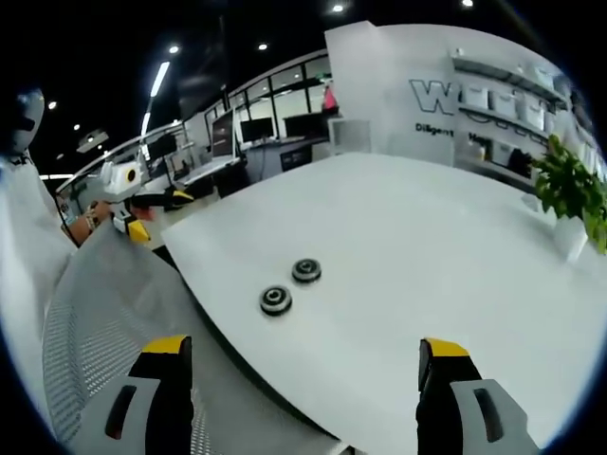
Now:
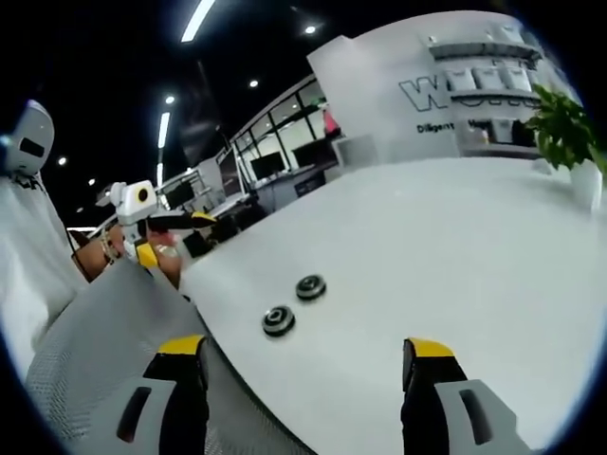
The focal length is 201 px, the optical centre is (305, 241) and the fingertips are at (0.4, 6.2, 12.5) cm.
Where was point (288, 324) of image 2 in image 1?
[286, 306]
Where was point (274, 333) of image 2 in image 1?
[271, 312]
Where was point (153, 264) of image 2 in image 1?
[143, 239]
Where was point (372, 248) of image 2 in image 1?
[365, 241]
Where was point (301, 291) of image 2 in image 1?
[297, 273]
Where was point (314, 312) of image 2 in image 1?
[311, 297]
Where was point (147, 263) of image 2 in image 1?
[138, 239]
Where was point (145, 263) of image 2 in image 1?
[136, 239]
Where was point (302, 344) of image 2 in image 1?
[300, 327]
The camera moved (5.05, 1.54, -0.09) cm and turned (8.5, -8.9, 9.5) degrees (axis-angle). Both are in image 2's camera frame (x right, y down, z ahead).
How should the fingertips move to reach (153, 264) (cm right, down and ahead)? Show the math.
Match in image 1: (143, 239)
Lens distortion: too large to triangulate
Depth by eye ≈ 21.7 cm
Right of the camera ≈ -21.1 cm
Down from the camera ≈ 3.2 cm
From the fingertips = (right, down, depth) − fingertips = (-21.1, 3.2, 21.7) − (0.4, 6.2, 12.5) = (-21.5, -3.0, 9.2) cm
Would the fingertips close on that exact spot? no
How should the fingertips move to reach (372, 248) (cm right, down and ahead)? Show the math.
Match in image 1: (365, 241)
Lens distortion: small
Corrected for the turn = (365, 241) rotated by (-8.5, 8.9, -9.5) degrees = (403, 259)
Shift in x = 403 − 372 = 31 px
Pixels from centre = 403 − 305 = 98 px
Depth = (focal length × move right − pixels from centre × move ahead) / shift = (201 × 5.05 − 98 × (-0.09)) / 31 = (1015.05 − (-8.82)) / 31 = 1023.87 / 31 = 33.0 cm
Right of the camera ≈ 11.3 cm
Down from the camera ≈ 1.2 cm
From the fingertips = (right, down, depth) − fingertips = (11.3, 1.2, 33.0) − (0.4, 6.2, 12.5) = (10.9, -5.0, 20.5) cm
Would the fingertips close on that exact spot? no
